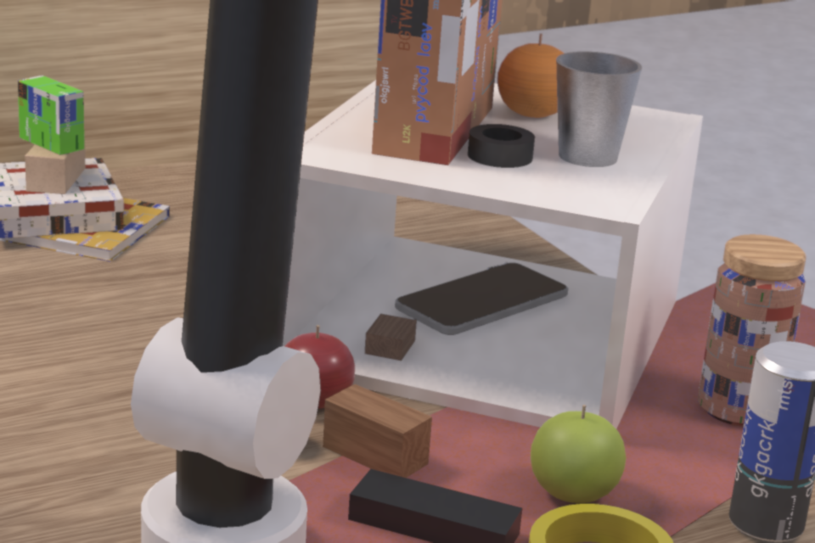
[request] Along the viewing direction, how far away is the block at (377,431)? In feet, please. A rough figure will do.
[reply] Roughly 4 ft
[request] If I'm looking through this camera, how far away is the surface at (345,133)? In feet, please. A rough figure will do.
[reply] Roughly 4 ft
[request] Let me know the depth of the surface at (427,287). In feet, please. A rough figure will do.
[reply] Roughly 5 ft
